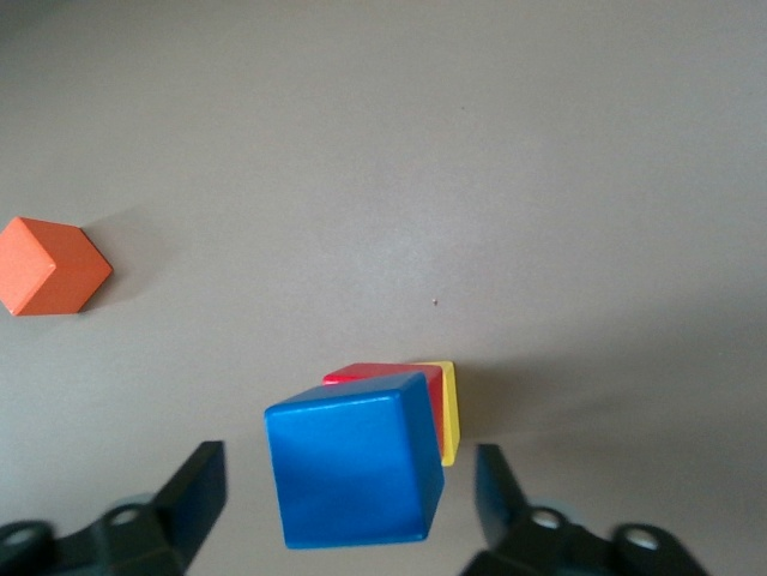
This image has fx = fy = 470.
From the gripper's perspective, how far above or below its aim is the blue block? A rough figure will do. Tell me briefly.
Roughly 1 cm up.
